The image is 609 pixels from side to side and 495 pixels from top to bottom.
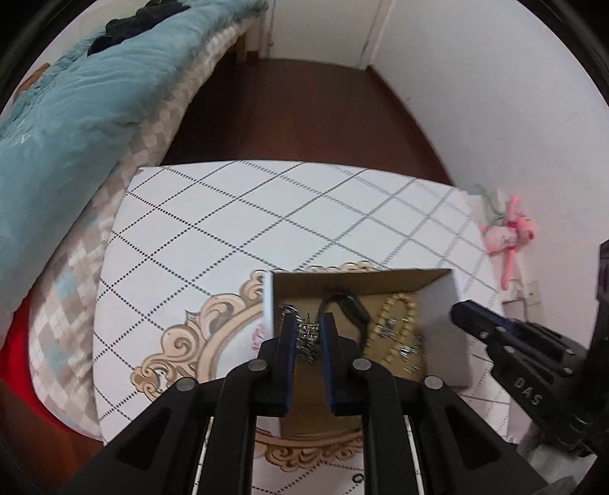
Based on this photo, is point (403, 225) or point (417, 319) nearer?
point (417, 319)

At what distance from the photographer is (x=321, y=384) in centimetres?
19.7

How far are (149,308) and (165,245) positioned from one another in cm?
7.3

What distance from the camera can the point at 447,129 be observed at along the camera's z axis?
87.2 centimetres

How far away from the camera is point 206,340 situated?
197mm

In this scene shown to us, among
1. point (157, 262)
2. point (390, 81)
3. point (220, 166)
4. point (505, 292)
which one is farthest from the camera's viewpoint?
point (390, 81)

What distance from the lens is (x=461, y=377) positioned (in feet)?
0.53

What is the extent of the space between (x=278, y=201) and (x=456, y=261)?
0.851ft

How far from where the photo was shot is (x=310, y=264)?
24.5 centimetres

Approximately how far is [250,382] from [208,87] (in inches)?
62.28

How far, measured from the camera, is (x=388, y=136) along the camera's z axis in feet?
3.60

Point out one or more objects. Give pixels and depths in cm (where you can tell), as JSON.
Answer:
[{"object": "teal blanket", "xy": [76, 114]}, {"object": "black band", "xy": [356, 305]}, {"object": "cream bead bracelet", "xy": [400, 305]}, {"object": "open cardboard box", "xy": [438, 282], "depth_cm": 21.3}, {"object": "pink plush toy", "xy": [510, 232]}]

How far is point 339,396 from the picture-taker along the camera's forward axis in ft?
0.21

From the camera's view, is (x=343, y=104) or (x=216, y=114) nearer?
(x=216, y=114)

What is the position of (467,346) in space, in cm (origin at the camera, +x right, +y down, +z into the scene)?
(14.5, 7.9, 16.3)

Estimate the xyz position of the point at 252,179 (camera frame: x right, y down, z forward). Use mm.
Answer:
(-67, -99, 277)

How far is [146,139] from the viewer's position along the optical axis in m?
0.29

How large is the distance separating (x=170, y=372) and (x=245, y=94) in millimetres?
1385
